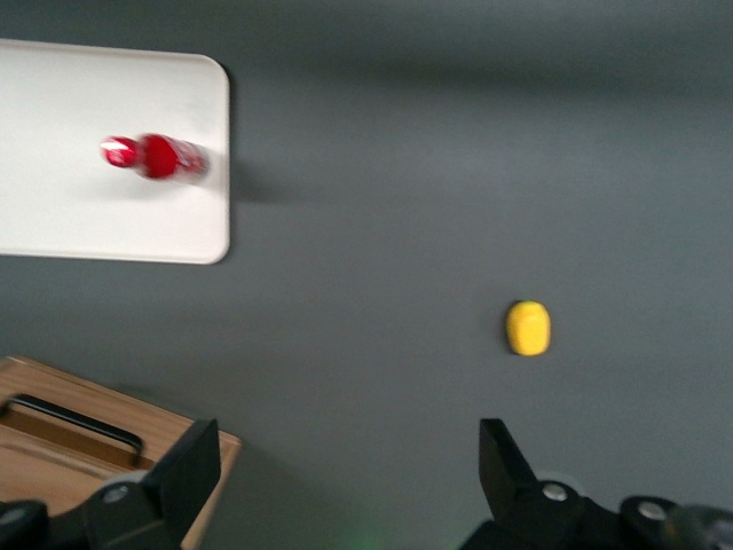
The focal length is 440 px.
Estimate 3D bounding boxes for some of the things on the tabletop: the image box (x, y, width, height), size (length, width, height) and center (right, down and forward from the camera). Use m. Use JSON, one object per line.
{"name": "yellow oval object", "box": [506, 301, 45, 55], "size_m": [0.073, 0.052, 0.042], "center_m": [0.226, 0.072, 0.620]}

